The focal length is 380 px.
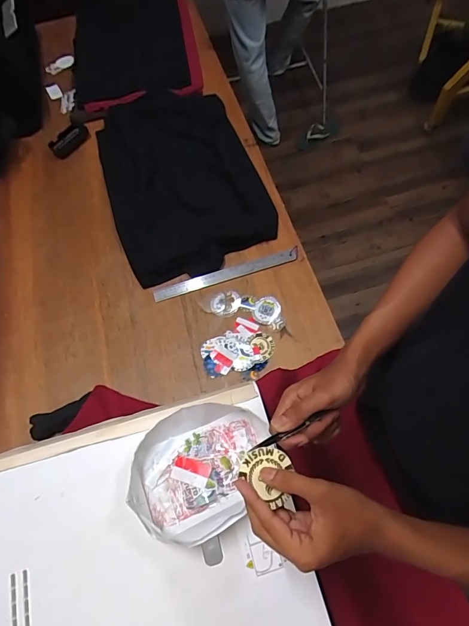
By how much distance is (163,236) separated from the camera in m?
0.91

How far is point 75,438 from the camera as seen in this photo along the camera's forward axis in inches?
22.55

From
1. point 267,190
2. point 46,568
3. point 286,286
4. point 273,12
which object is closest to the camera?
point 46,568

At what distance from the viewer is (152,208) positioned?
0.98m

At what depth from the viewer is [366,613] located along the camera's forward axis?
0.51 meters

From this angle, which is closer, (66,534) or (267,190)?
(66,534)

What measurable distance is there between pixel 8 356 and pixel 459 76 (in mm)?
2353

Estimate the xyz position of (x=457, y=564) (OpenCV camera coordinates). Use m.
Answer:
(0.200, 0.225, 0.311)

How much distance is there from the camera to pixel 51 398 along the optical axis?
786 mm

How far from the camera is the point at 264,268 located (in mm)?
866

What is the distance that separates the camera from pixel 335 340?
2.542 feet

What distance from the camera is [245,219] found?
932 mm

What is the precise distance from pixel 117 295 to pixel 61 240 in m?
0.21

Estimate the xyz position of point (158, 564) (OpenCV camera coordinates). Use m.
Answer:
(-0.097, 0.328, 0.485)

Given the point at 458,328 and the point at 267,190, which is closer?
the point at 458,328

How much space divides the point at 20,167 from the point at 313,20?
6.261 ft

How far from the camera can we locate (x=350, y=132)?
2168 mm

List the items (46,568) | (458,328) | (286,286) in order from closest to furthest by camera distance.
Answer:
1. (458,328)
2. (46,568)
3. (286,286)

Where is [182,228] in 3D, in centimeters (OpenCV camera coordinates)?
(-11.6, -19.1, 90.5)

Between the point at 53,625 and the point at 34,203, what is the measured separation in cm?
88.2

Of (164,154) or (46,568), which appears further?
(164,154)

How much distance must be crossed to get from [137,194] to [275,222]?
35.7 cm

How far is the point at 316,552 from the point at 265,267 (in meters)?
0.63
